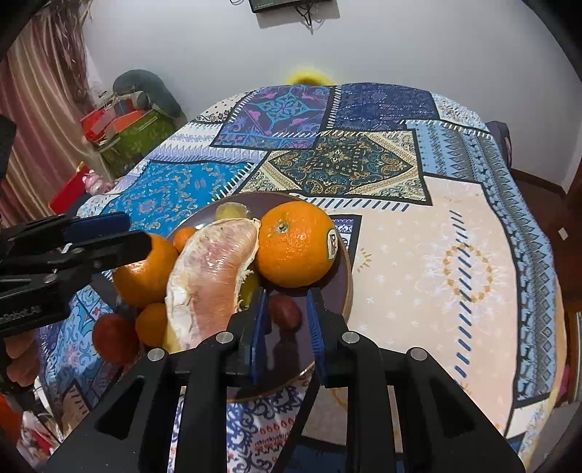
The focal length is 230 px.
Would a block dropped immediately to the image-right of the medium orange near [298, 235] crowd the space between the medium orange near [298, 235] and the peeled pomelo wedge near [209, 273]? no
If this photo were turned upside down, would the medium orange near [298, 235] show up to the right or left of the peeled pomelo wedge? left
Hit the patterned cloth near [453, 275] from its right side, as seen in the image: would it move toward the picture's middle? yes
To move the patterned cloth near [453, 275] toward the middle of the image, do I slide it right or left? left
